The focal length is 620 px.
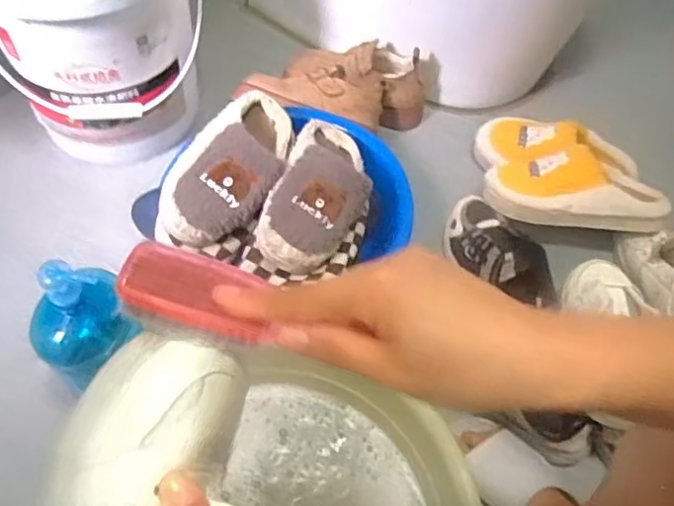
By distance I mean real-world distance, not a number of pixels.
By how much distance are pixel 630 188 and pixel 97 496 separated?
0.823 meters

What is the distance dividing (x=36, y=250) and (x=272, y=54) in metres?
0.559

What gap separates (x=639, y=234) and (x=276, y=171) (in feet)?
1.691

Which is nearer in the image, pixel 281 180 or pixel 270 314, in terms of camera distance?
pixel 270 314

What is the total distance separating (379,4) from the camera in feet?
3.232

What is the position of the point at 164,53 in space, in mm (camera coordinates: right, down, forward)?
(-237, -273, 848)

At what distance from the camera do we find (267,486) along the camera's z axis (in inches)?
25.81

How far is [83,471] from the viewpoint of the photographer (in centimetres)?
28.5

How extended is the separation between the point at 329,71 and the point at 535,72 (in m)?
0.372

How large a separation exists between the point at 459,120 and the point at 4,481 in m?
0.822

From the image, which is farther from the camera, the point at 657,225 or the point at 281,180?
the point at 657,225

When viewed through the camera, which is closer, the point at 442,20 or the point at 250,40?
the point at 442,20

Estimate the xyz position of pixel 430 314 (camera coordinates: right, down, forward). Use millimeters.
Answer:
(41, 27, 278)

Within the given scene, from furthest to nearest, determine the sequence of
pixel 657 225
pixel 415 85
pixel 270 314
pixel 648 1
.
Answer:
pixel 648 1, pixel 415 85, pixel 657 225, pixel 270 314

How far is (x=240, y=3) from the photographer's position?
1.155m

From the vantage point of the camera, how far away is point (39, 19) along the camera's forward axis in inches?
28.40

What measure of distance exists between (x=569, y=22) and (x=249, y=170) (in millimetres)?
609

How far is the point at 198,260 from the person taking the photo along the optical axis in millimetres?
326

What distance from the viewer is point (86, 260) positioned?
0.898 m

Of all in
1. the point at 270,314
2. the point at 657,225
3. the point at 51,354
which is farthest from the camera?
the point at 657,225

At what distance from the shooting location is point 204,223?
72.9 centimetres

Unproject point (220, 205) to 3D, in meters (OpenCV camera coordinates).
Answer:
(-0.138, -0.057, 0.738)

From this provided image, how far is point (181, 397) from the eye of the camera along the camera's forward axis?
0.298 meters
